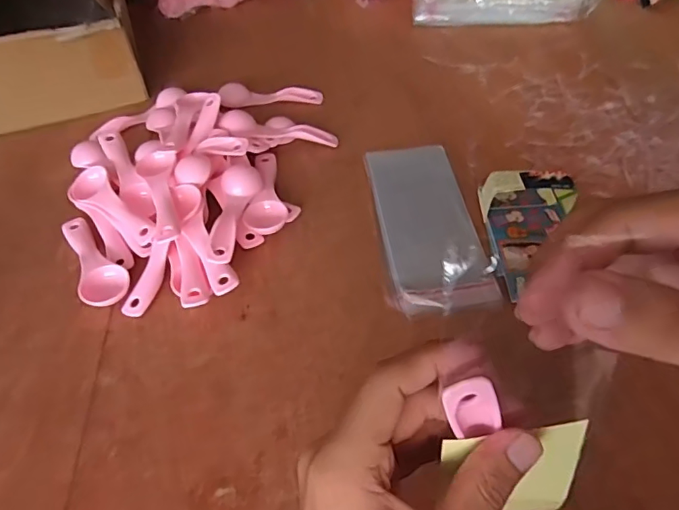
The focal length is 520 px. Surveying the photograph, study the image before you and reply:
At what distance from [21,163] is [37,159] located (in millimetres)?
17

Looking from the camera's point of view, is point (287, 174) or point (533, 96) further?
point (533, 96)

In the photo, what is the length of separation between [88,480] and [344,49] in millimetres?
542

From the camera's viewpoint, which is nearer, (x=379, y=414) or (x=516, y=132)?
(x=379, y=414)

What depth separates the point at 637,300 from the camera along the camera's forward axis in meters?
0.15

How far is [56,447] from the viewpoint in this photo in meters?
0.33

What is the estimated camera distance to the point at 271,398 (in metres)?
0.34

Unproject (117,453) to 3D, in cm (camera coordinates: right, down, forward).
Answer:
(-14.0, 12.5, 32.6)

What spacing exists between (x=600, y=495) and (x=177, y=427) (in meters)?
0.26

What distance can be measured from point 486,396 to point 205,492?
19.1 centimetres

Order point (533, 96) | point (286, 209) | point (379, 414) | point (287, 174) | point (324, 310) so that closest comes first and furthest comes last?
point (379, 414) → point (324, 310) → point (286, 209) → point (287, 174) → point (533, 96)

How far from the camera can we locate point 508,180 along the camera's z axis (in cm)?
41.4

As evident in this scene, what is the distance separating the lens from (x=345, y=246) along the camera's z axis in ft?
1.39

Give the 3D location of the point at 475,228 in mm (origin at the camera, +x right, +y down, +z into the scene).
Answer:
(114, -22, 434)

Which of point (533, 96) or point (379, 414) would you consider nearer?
point (379, 414)

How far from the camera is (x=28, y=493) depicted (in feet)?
1.05

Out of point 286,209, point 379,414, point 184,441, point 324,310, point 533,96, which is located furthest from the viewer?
point 533,96

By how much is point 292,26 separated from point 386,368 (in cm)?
61.8

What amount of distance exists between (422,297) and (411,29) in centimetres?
44.2

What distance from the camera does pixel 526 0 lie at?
64.3 centimetres

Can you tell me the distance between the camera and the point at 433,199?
0.45 meters

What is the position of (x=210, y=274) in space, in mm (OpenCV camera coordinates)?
(-97, 15, 387)

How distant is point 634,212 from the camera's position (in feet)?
0.56
